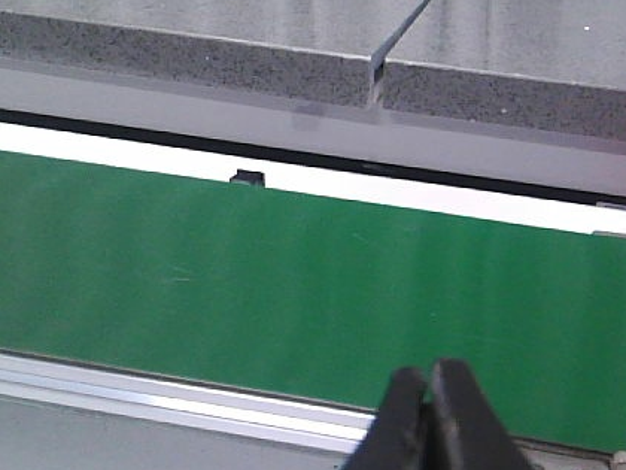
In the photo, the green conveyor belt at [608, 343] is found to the right of the gripper.
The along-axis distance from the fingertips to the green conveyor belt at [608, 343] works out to 6.5 inches.
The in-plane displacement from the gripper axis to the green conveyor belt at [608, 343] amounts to 2.8 inches right and 3.2 inches down.
